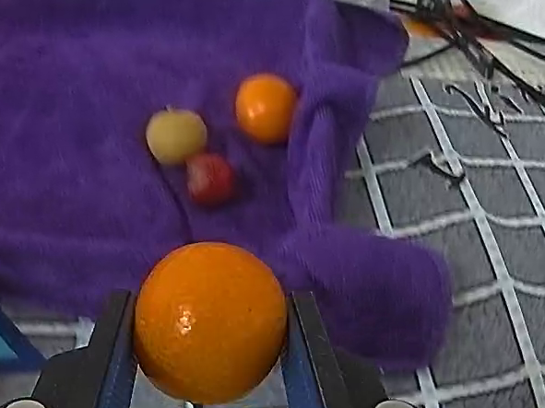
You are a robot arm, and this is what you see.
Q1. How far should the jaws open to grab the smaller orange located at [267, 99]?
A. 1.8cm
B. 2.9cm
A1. B

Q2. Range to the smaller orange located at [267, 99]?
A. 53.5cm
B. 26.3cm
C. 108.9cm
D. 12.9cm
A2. B

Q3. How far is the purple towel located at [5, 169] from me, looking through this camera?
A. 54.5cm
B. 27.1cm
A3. B

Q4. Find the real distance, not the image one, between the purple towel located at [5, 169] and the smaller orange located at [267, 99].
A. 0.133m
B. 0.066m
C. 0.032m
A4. A

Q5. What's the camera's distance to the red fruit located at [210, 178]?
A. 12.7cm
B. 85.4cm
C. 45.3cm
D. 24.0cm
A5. D

